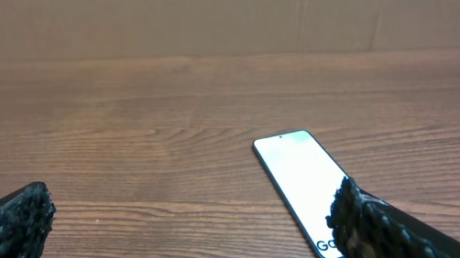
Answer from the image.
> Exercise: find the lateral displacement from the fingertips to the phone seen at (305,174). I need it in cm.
right 11.2 cm
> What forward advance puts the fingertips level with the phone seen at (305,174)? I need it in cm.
17.0 cm
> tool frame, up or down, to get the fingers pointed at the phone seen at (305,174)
down
